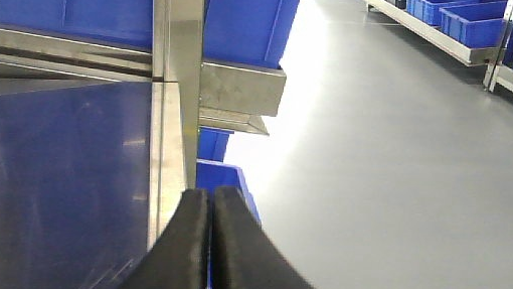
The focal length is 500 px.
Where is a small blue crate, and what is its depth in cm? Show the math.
Position in the image: (475, 25)
Opposite edges: (442, 25), (503, 25)
Size in pixels = 503 - 442 = 61 px
True size ≈ 34.6 cm
Depth = focal length × true size / size in pixels = 500 × 34.6 / 61 = 283.6 cm
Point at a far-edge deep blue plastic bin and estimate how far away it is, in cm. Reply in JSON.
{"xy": [213, 174], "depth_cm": 123.8}
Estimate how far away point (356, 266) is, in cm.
148.9
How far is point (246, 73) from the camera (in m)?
0.714
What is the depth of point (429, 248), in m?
1.589
